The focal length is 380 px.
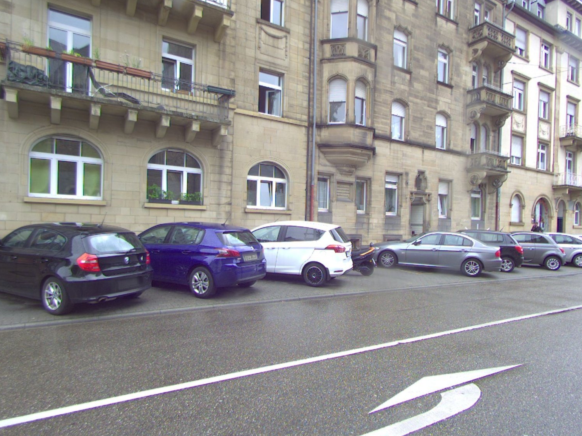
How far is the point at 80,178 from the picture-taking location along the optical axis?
468 inches

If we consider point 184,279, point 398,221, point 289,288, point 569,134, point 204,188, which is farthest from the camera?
point 569,134

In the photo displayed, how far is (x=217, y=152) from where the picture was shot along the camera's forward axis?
46.1 ft

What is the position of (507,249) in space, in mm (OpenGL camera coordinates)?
(8302, -1164, -14776)

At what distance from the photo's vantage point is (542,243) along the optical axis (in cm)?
1641

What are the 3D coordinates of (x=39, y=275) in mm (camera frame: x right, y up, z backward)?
(-4162, -909, -6208)

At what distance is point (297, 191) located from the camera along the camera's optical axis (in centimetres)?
1651

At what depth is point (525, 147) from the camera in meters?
27.1

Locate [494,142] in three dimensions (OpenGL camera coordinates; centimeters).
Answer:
(1304, 466, -2478)

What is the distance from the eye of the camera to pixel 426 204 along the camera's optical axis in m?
21.3

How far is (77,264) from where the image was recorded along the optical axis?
593 cm

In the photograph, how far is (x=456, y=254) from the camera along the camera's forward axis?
1306 cm

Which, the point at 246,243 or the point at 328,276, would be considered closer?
the point at 246,243

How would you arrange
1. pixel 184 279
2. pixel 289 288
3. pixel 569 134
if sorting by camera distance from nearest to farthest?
pixel 184 279
pixel 289 288
pixel 569 134

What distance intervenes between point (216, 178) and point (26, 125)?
233 inches

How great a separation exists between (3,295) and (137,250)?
272 cm

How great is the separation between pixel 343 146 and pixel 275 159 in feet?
10.2

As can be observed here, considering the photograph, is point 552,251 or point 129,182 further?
point 552,251

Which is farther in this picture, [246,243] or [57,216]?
[57,216]

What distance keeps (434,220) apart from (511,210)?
8554 mm

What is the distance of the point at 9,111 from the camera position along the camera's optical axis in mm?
10435

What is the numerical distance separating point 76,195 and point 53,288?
6.63 meters

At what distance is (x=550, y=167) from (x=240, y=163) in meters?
25.6
